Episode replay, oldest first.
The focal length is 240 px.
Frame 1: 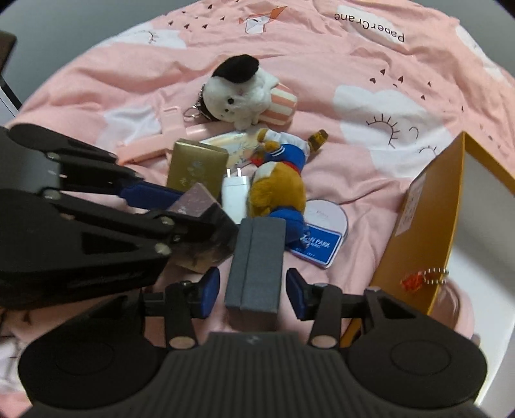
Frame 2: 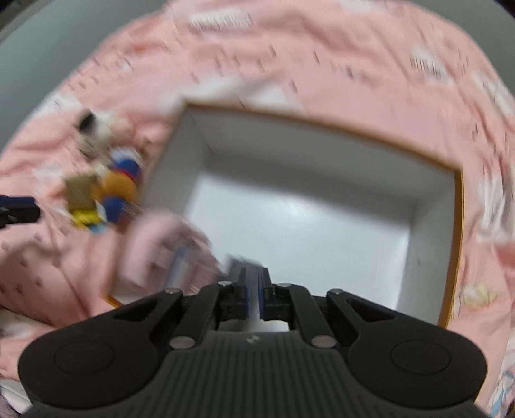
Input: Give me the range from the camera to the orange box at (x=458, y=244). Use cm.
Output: Approx. 15 centimeters
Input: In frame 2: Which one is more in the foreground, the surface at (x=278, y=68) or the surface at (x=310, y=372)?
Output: The surface at (x=310, y=372)
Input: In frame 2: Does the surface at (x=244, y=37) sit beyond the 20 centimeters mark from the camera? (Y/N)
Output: Y
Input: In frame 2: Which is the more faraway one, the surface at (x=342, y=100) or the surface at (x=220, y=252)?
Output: The surface at (x=342, y=100)
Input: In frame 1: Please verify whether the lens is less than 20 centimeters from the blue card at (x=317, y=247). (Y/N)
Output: N
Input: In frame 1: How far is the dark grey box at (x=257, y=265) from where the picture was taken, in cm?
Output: Approx. 14 centimeters
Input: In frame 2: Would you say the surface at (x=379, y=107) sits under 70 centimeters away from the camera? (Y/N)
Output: Y
